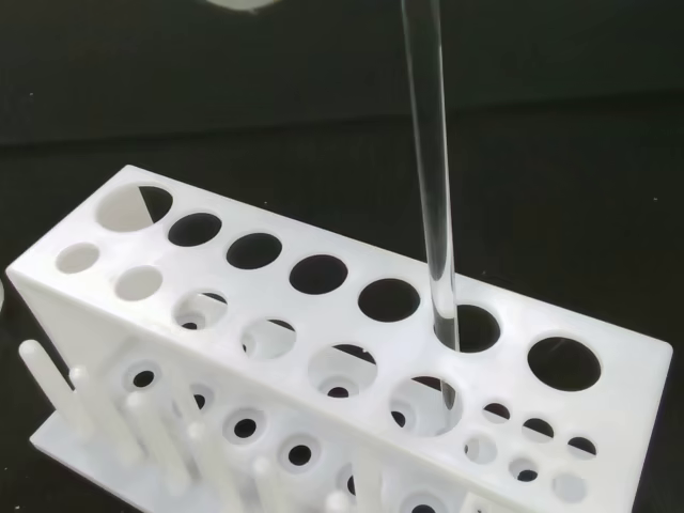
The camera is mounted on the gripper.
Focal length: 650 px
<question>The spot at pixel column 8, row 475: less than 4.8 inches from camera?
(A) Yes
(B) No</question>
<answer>(B) No</answer>
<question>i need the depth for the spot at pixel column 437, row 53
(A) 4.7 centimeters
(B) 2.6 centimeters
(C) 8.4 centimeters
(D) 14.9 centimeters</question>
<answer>(D) 14.9 centimeters</answer>
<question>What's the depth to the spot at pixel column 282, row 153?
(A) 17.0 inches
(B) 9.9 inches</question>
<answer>(A) 17.0 inches</answer>
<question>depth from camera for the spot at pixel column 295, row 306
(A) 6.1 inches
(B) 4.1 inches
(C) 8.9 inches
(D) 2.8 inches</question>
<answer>(C) 8.9 inches</answer>
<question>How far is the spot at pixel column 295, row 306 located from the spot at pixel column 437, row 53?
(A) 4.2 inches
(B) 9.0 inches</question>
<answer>(A) 4.2 inches</answer>
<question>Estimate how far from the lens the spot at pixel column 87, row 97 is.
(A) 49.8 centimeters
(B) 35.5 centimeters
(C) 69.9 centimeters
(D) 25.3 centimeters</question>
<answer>(A) 49.8 centimeters</answer>
